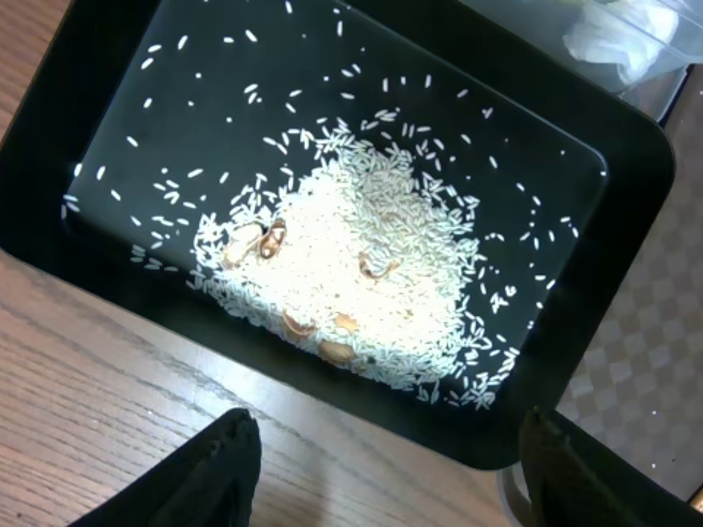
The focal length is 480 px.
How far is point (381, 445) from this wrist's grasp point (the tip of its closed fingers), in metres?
0.181

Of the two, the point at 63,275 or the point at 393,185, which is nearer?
the point at 63,275

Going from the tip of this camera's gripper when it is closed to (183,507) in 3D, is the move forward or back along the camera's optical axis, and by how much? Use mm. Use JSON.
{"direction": "back", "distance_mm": 30}

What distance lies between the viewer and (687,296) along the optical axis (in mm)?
258

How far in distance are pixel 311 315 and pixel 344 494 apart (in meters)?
0.104

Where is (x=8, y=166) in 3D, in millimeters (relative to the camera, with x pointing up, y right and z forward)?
(42, -146, 212)

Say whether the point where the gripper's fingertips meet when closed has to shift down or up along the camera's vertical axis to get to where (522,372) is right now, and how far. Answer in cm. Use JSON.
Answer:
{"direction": "down", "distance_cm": 2.6}

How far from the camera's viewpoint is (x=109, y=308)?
253 millimetres

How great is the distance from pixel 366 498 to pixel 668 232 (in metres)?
0.227

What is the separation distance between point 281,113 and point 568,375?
194 mm

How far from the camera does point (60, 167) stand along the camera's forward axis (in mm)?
238

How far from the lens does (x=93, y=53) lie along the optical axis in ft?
0.731

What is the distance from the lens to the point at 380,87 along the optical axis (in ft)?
0.799

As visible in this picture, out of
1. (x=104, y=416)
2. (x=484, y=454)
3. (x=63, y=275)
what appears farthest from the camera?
(x=104, y=416)

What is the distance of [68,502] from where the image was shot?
261 mm

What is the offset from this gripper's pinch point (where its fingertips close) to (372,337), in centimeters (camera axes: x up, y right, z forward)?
(-0.5, 0.6, 15.7)

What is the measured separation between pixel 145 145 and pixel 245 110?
0.171 feet

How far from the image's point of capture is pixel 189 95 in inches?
9.53

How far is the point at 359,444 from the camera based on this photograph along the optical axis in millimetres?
263

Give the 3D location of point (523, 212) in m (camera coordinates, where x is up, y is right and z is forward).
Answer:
(0.027, 0.093, 0.251)

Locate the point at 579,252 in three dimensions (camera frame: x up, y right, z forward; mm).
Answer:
(6, 125, 252)

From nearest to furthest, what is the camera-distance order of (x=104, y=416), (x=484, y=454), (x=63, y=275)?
(x=63, y=275) < (x=484, y=454) < (x=104, y=416)

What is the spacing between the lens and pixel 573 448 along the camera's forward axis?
70 millimetres

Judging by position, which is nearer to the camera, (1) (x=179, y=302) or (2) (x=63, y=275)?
(2) (x=63, y=275)

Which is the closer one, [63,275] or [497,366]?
[63,275]

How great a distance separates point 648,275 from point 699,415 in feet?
0.300

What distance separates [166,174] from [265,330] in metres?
0.093
